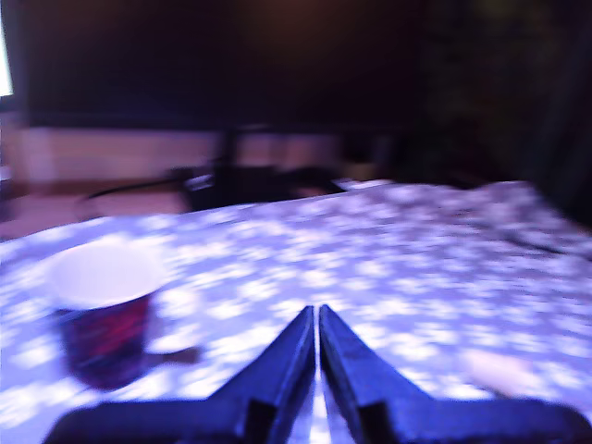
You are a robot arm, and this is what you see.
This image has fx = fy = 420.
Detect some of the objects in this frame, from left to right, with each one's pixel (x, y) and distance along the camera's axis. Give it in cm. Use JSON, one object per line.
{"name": "red and white cup", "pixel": [102, 293], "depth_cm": 32.7}
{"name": "black monitor", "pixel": [189, 65], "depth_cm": 51.1}

